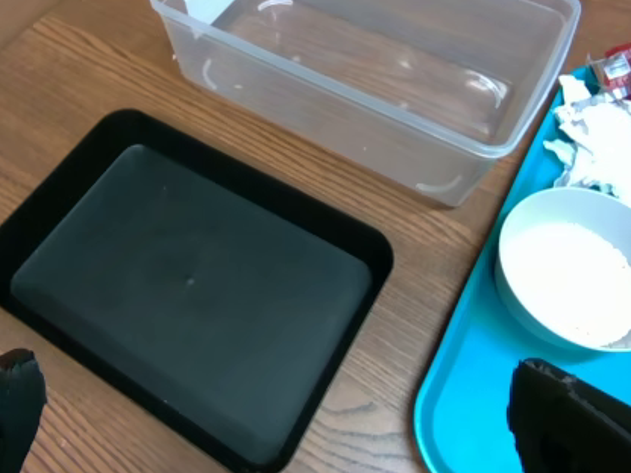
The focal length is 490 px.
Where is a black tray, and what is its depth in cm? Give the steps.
Pixel: (176, 267)
Opposite edges: (26, 201), (337, 367)
Span in the image = sqrt((337 - 26)^2 + (367 - 201)^2) = 353 px
True span: about 27.1 cm
Depth = focal length * true span / span in the image = 490 * 27.1 / 353 = 37.6 cm
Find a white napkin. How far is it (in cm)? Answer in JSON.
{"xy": [607, 158], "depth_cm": 39.1}
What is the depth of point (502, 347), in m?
0.35
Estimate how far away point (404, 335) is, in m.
0.36
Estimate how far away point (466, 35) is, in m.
0.46
